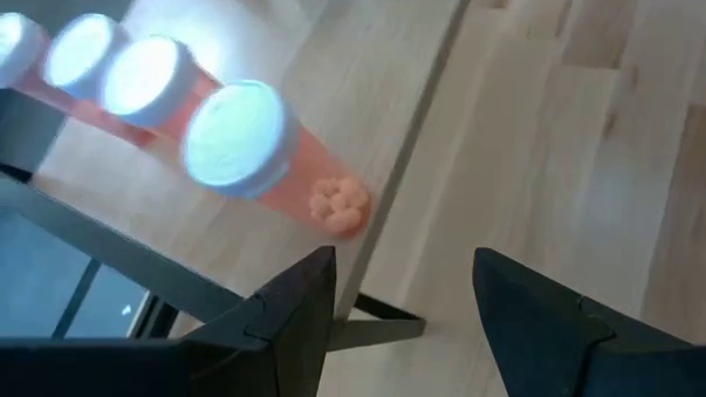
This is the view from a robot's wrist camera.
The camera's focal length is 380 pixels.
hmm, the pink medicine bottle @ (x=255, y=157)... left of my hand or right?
Easy: left.
